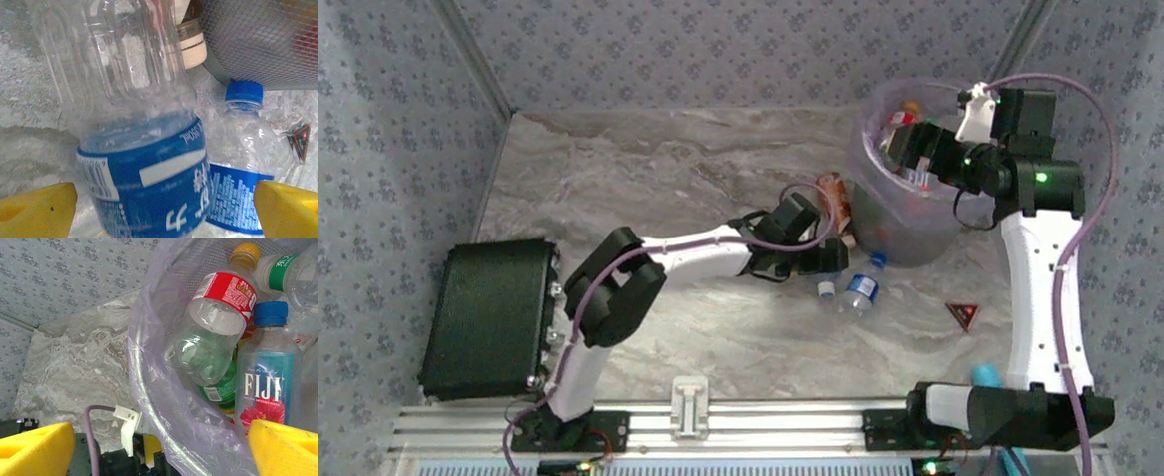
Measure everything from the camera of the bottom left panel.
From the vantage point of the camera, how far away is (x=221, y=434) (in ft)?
0.49

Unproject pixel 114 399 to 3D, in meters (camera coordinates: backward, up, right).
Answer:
(-0.538, -0.117, -0.124)

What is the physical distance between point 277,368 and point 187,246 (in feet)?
0.49

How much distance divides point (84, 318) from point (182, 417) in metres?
0.67

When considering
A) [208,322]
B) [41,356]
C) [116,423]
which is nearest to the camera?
[208,322]

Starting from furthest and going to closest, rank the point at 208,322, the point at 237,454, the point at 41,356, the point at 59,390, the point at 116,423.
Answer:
the point at 41,356 → the point at 59,390 → the point at 116,423 → the point at 208,322 → the point at 237,454

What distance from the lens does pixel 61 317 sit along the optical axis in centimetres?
80.6

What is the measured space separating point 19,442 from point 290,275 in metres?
0.23

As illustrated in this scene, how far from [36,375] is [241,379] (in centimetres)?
80.1

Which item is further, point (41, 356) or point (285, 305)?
point (41, 356)

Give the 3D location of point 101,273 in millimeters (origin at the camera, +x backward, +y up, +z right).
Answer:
(-598, 260, -182)

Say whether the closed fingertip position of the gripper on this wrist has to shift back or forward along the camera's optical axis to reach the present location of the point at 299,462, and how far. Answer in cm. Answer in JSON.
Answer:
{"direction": "back", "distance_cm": 3.2}

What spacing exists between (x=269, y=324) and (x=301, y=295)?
0.118 feet

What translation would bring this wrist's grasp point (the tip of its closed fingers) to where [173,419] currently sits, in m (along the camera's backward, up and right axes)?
(-0.066, -0.016, 0.010)

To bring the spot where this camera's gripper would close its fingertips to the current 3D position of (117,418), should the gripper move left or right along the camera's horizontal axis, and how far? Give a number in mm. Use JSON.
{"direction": "left", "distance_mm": 115}

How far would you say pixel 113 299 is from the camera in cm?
68.4

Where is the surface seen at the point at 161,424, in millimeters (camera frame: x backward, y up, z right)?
(-154, -53, 2)

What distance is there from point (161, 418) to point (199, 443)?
0.03 metres

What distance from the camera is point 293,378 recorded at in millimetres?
181

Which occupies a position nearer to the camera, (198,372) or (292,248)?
(198,372)

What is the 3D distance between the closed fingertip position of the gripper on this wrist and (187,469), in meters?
0.06

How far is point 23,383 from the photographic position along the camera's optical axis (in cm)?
78.3

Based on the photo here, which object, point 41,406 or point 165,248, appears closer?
point 165,248

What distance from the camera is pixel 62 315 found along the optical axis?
811 mm

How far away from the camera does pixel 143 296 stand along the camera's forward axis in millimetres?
191

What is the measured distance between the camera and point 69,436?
8.9cm

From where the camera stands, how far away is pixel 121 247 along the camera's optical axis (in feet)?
1.68
